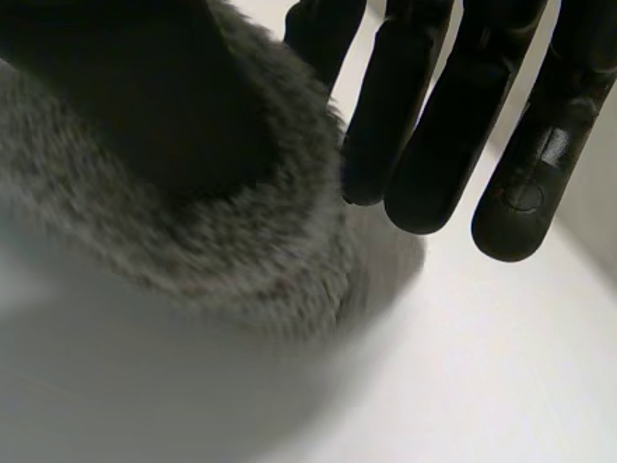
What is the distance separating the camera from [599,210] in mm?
595

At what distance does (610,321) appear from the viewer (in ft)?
1.71

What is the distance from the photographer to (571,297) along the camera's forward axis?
49.1 centimetres

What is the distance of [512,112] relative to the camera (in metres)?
0.62

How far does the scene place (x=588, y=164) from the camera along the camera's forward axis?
0.59 metres
